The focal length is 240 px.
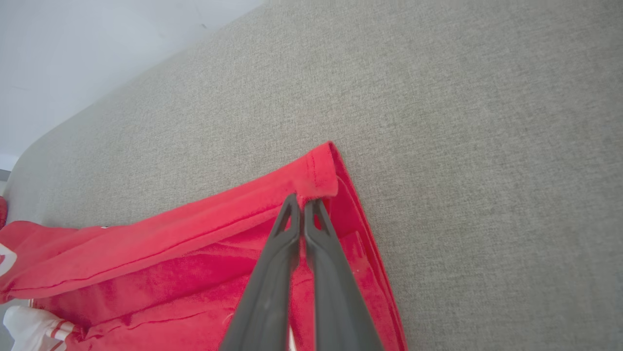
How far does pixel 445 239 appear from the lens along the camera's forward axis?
0.115 metres

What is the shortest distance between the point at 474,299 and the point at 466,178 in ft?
0.186

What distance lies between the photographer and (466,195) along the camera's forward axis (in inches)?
4.61

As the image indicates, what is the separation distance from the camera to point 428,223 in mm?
119

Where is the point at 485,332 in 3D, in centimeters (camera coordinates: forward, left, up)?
(10.1, -7.7, -6.9)

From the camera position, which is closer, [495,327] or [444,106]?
[495,327]

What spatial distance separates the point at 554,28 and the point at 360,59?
0.104m

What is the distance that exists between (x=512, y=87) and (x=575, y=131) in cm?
3.5

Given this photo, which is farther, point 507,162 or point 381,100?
point 381,100

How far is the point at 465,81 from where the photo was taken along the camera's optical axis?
0.128 metres

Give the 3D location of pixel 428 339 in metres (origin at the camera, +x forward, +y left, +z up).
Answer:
(0.106, -0.054, -0.075)

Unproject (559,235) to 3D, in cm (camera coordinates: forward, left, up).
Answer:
(10.2, -11.3, -2.8)

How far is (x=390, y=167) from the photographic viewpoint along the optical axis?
5.14 inches

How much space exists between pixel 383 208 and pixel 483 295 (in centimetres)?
5.9

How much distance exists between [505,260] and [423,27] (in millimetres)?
138

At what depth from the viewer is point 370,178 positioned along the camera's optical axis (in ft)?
0.435

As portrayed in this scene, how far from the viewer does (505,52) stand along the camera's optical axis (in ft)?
0.409

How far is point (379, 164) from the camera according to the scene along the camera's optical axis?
13.3 centimetres

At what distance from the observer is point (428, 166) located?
0.125 metres

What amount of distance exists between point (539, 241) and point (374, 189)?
7.7 cm
